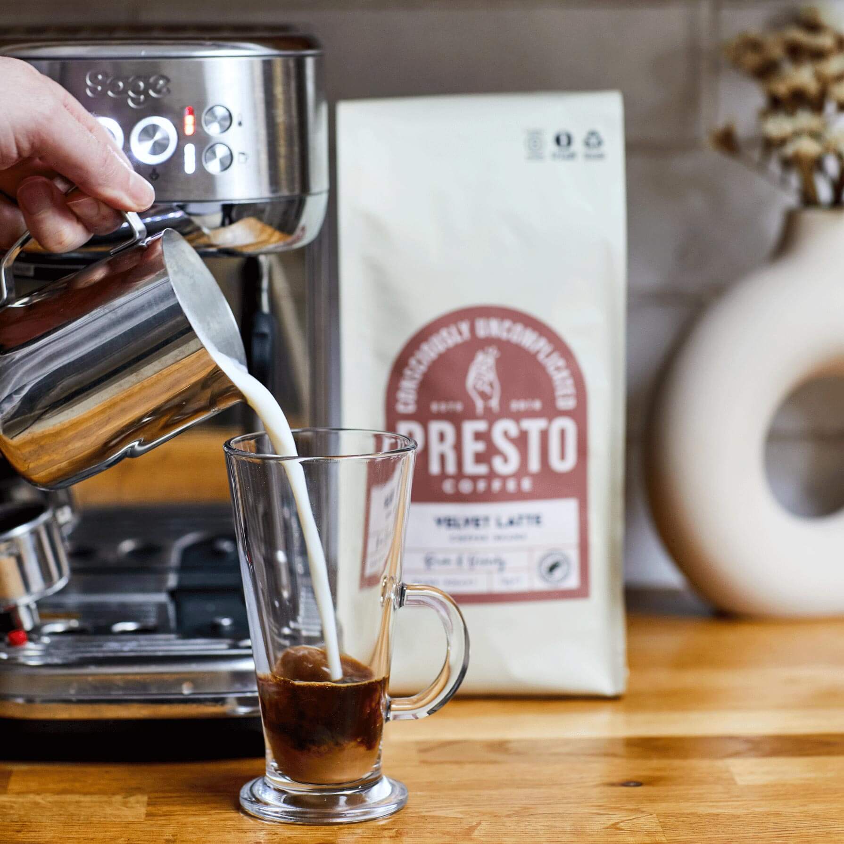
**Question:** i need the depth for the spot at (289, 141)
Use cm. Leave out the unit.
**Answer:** 71.3

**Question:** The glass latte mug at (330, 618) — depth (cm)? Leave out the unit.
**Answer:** 65.6

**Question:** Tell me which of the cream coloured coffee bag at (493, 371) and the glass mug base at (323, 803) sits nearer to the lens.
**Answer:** glass mug base

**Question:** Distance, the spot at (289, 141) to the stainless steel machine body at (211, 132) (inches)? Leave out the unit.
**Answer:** 1.4

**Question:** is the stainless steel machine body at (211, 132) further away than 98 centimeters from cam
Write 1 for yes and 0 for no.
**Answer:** 0

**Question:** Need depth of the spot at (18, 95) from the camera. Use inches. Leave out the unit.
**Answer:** 25.4

